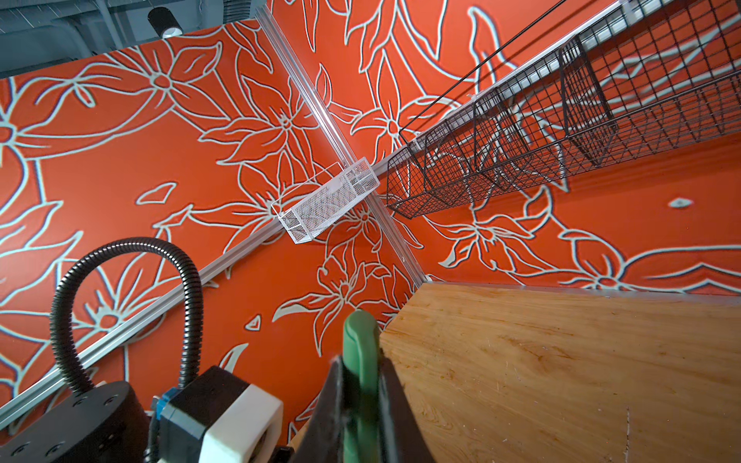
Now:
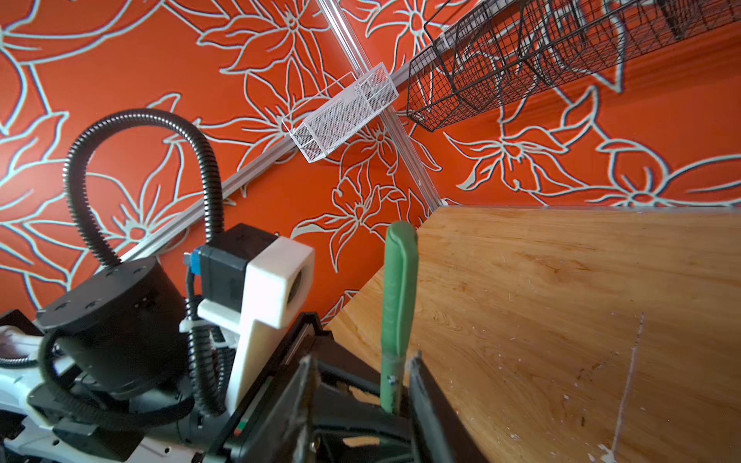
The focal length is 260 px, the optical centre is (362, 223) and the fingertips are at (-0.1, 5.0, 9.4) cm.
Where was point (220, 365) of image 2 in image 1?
out of view
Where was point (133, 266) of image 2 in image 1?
[105, 394]
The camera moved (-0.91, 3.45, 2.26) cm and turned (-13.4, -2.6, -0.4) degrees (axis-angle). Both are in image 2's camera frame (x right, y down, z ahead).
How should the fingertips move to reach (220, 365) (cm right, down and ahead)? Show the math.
In image 1: out of view, so can't triangulate
Depth: about 14.1 cm
Right of the camera: about -7.7 cm
Down from the camera: about 7.2 cm
From the fingertips = (right, down, depth) - fingertips = (-7.7, 7.2, 14.1) - (-0.1, 5.0, 9.4) = (-7.6, 2.2, 4.7) cm
If I closed now, would that point be between the fingertips? no
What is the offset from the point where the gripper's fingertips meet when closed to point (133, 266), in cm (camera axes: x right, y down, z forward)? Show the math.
In image 1: (105, 394)
Lens distortion: small, but non-square pixels can throw off triangulation
Depth: about 17.0 cm
Right of the camera: about -15.0 cm
Down from the camera: about 2.6 cm
From the fingertips = (right, down, depth) - fingertips = (-15.0, 2.6, 17.0) - (-0.1, 5.0, 9.4) = (-14.9, -2.4, 7.6) cm
If I closed now, would that point be between the fingertips? no
